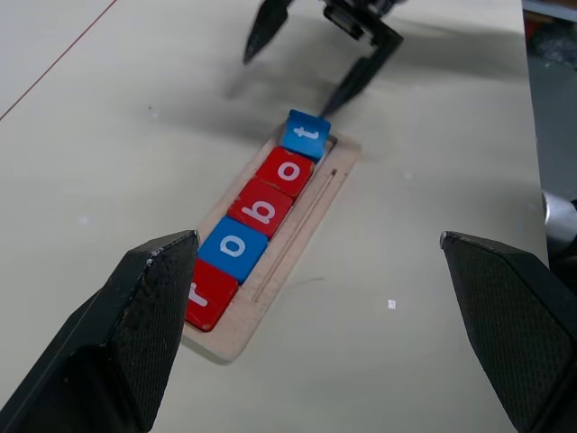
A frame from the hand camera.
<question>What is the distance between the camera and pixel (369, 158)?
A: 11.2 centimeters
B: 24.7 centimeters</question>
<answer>B</answer>
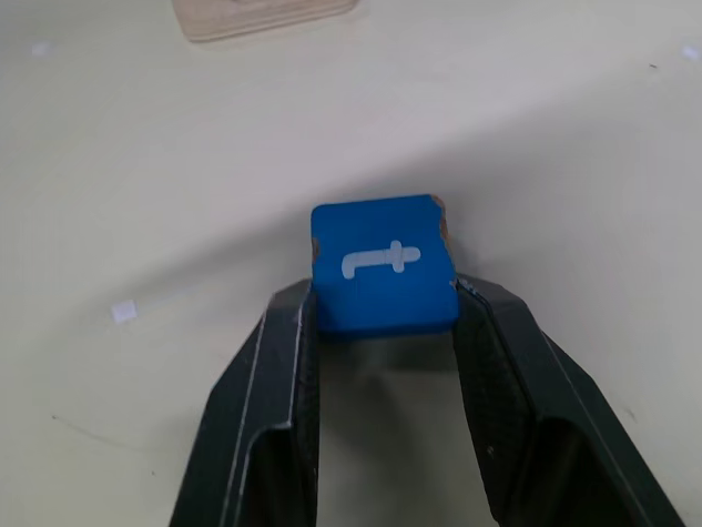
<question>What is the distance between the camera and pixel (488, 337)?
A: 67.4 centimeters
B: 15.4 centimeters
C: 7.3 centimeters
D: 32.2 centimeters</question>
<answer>C</answer>
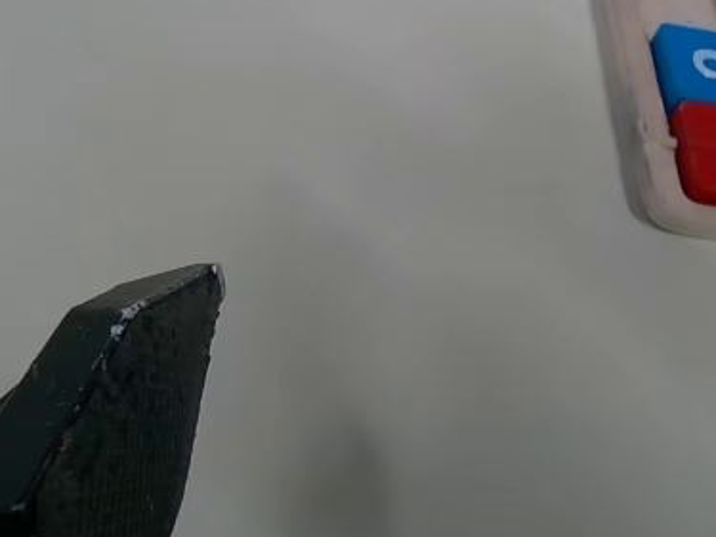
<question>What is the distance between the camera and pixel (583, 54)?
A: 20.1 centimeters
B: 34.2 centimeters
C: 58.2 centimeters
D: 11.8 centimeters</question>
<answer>A</answer>
